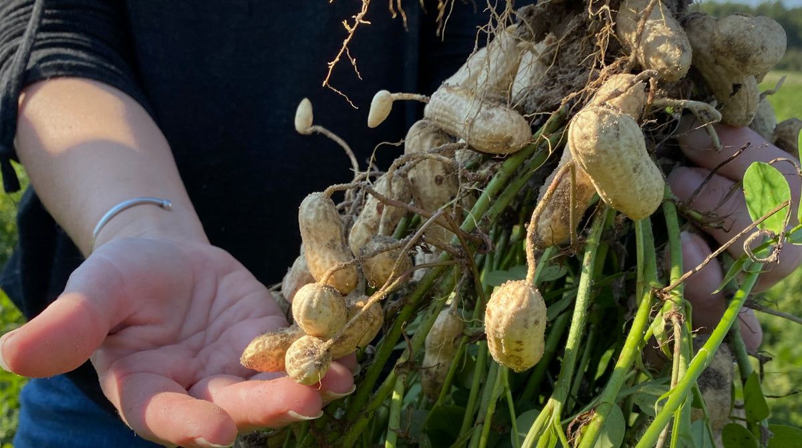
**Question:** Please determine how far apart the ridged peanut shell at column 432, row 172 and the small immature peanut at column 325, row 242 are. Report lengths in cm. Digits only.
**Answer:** 5.1

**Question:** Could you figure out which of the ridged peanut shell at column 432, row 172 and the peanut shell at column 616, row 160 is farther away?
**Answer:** ridged peanut shell

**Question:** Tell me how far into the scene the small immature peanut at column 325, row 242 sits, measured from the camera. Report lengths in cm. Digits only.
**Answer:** 33.3

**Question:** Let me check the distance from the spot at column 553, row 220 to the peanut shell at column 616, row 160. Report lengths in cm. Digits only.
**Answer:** 3.6

